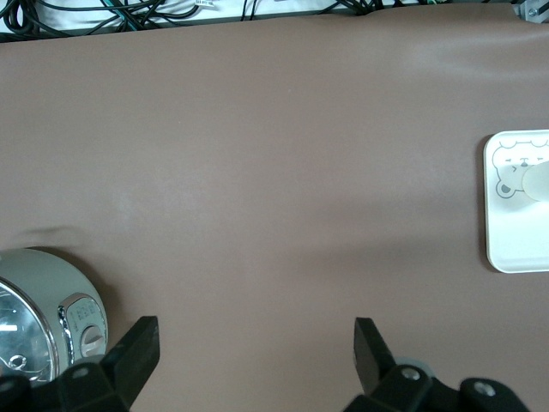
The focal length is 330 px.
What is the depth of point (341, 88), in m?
0.517
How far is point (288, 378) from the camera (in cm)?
52.1
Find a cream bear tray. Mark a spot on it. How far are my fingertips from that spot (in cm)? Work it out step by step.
Where the fingertips would meet: pixel (256, 335), depth ≈ 16.4 cm
Cream bear tray: pixel (515, 154), depth ≈ 52.0 cm
Forward = object depth − fingertip depth = 52.0 − 16.4 = 35.6 cm
Right of the fingertips ≈ 38.7 cm
Down from the fingertips ≈ -14.9 cm
Total distance = √(forward² + right² + down²) = √(35.6² + 38.7² + (-14.9)²) = 54.7 cm
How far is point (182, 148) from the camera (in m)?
0.514
